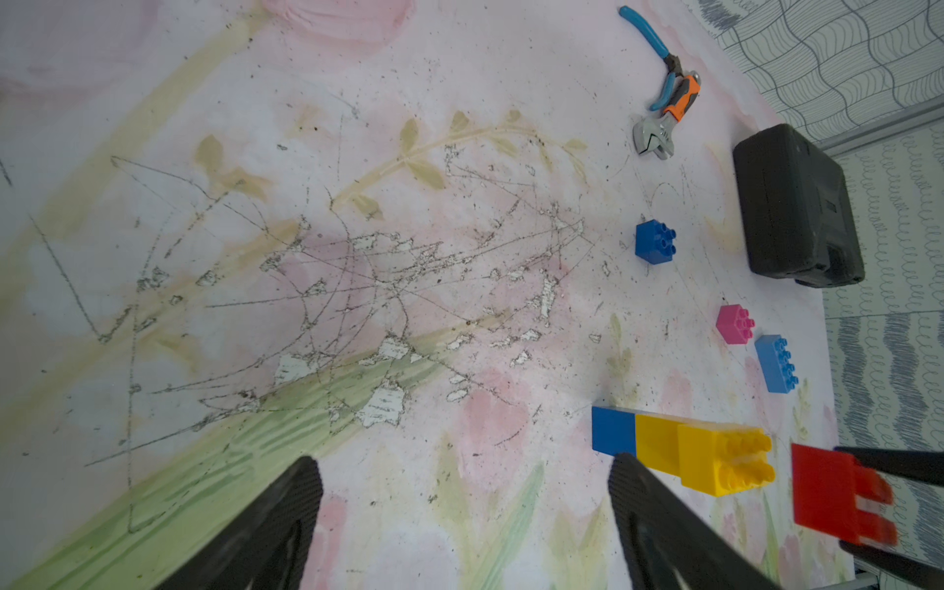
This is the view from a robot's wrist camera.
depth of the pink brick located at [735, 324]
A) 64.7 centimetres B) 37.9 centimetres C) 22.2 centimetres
B) 37.9 centimetres
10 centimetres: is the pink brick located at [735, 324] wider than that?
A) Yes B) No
B) No
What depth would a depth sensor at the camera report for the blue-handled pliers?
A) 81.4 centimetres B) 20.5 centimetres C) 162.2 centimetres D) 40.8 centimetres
D) 40.8 centimetres
